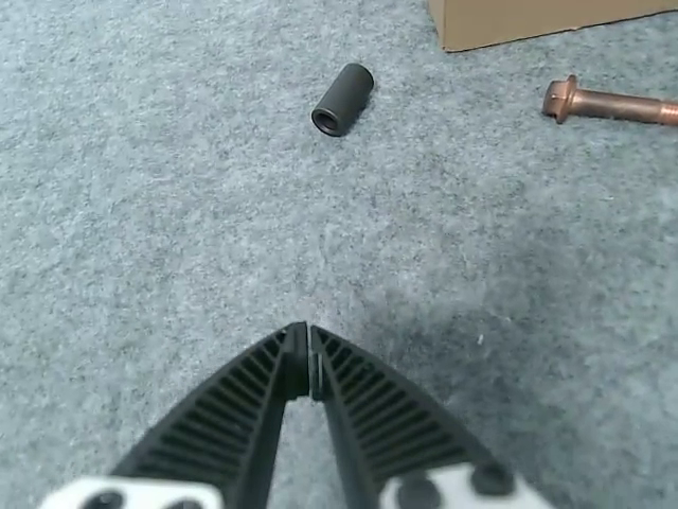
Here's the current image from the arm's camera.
measured depth of the surface at (307, 309) = 16.4 centimeters
measured distance the loose black sleeve at (341, 101) to the copper bolt at (609, 104) = 9.5 centimeters
farther of the surface at (34, 141) and the copper bolt at (609, 104) = the surface at (34, 141)
